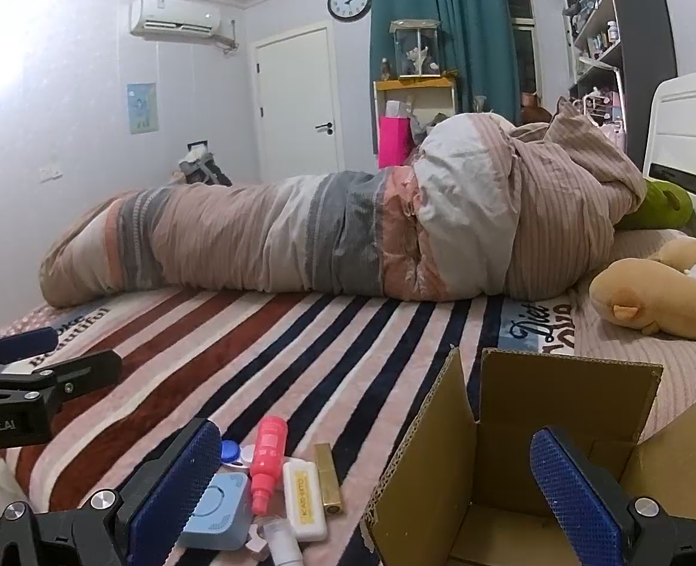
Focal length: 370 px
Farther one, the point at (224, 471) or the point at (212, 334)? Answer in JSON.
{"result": "point at (212, 334)"}
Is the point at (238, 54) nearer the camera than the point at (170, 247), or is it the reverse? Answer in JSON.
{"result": "point at (170, 247)"}
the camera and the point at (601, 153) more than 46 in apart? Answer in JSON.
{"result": false}
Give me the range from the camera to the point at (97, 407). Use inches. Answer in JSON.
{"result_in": 18.1}
